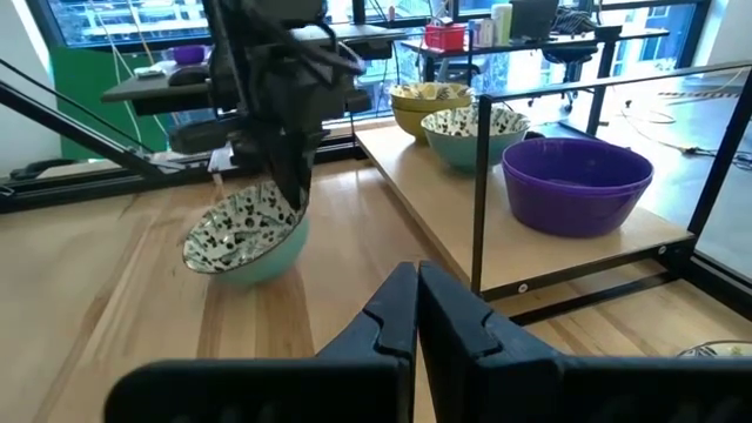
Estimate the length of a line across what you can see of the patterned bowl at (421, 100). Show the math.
Physical span ~ 10.4 cm
Edge pixels: (391, 97), (471, 97)
Span in pixels = 471 - 391 = 80 px
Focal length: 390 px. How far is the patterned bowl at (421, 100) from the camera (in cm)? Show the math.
Depth = focal length * physical span / span in pixels = 390 * 10.4 / 80 = 50.7 cm
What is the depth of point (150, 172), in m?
0.553
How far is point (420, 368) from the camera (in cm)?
26.8
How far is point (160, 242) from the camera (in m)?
0.433
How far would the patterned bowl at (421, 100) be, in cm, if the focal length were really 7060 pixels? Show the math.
Depth = focal length * physical span / span in pixels = 7060 * 10.4 / 80 = 917.8 cm
